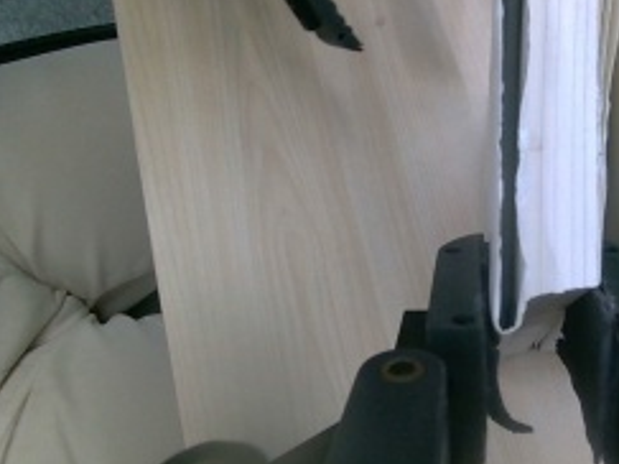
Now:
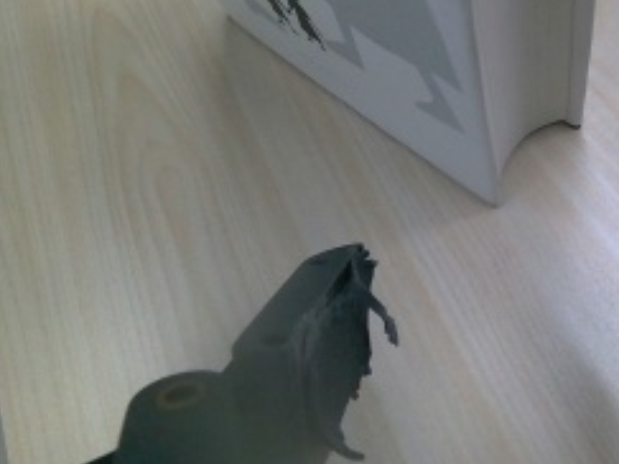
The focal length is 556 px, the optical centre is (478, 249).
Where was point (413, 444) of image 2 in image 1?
hidden
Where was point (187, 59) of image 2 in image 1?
[316, 150]
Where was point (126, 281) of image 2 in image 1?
[260, 311]
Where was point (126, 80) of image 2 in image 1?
[270, 154]
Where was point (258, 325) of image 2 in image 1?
on the gripper
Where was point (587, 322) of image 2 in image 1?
[542, 411]
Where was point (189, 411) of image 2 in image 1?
on the gripper
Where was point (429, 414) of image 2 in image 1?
hidden
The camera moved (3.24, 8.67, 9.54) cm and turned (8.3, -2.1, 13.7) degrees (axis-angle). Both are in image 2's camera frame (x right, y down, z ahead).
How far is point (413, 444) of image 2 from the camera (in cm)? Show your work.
In image 1: hidden, so can't triangulate
Depth by eye ~ 15.8 cm
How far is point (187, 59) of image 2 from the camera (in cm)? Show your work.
In image 1: (316, 150)
Lens distortion: small
Without the rotation = (316, 150) rotated by (-8.3, 2.1, -13.7) degrees = (330, 269)
Shift in y = 269 - 59 = 210 px
Pixels from centre = 269 - 249 = 20 px
Depth = (focal length * move down - pixels from centre * move ahead) / shift = (556 * 8.67 - 20 * 9.54) / 210 = (4820.52 - 190.8) / 210 = 4629.72 / 210 = 22.0 cm
